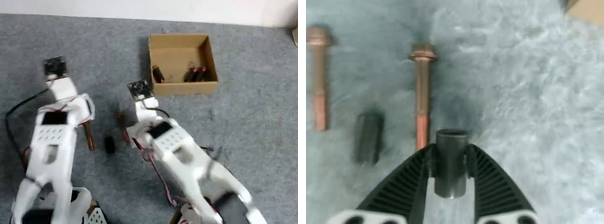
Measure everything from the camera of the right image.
how long is the loose black sleeve at 369,138
In metres, please.
Answer: 0.040 m
Calculate the distance from the long copper-coloured hex-head bolt at 422,93 to the short black cylindrical sleeve at 450,161. In metres, please.
Answer: 0.059 m
What's nearer the camera in this picture, the loose black sleeve at 369,138 or the short black cylindrical sleeve at 450,161?
Answer: the short black cylindrical sleeve
